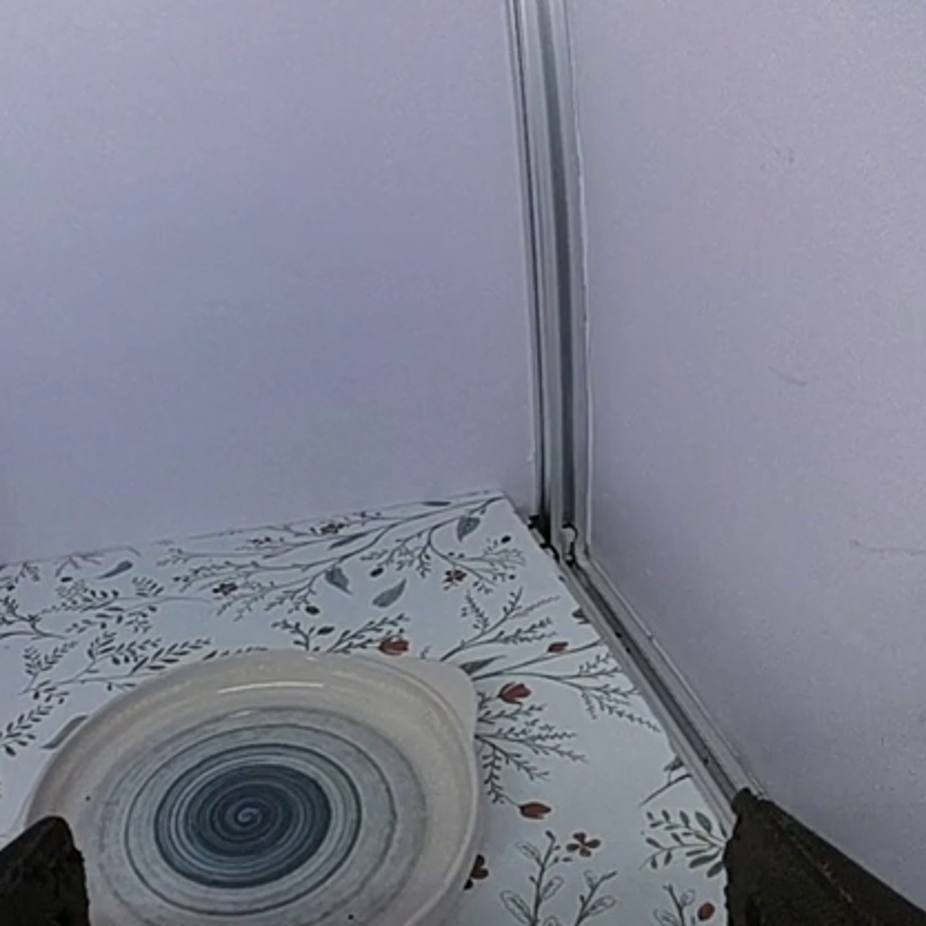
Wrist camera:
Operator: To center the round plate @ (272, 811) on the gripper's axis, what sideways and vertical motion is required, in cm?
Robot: 5.0 cm to the left, then 15.3 cm down.
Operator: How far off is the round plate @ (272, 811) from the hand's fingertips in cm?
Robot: Approx. 21.0 cm.
